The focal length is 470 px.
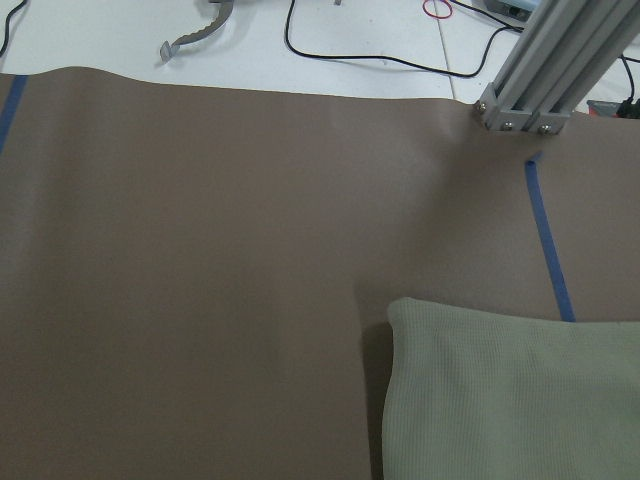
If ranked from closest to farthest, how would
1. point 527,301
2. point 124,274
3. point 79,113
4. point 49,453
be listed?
point 49,453
point 124,274
point 527,301
point 79,113

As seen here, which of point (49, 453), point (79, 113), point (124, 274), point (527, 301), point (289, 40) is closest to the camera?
point (49, 453)

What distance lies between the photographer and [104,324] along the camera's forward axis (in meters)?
0.278

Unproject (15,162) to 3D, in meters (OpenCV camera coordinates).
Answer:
(-0.211, -0.056, 0.320)

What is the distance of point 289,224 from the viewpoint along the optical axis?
1.063 feet

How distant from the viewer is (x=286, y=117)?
36.8 centimetres

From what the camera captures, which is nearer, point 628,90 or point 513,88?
point 513,88

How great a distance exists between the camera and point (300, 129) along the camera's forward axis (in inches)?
14.31

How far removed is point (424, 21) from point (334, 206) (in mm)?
394

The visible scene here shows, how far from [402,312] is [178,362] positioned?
13.6 cm

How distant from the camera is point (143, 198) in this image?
1.049 ft

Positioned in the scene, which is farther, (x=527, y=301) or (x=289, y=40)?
(x=289, y=40)

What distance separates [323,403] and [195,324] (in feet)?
0.297

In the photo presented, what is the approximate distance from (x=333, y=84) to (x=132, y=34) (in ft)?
0.776

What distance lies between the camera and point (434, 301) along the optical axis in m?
0.311

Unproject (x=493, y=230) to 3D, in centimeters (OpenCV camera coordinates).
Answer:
(12.7, -0.9, 34.2)

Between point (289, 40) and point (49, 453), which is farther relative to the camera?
point (289, 40)

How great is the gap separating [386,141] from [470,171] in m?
0.070

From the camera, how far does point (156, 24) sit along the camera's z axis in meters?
0.542

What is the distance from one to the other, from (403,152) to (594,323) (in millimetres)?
181

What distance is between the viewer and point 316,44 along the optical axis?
560mm

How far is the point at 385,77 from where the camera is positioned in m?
0.549

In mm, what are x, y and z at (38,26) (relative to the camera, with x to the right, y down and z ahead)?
(-316, -243, 518)
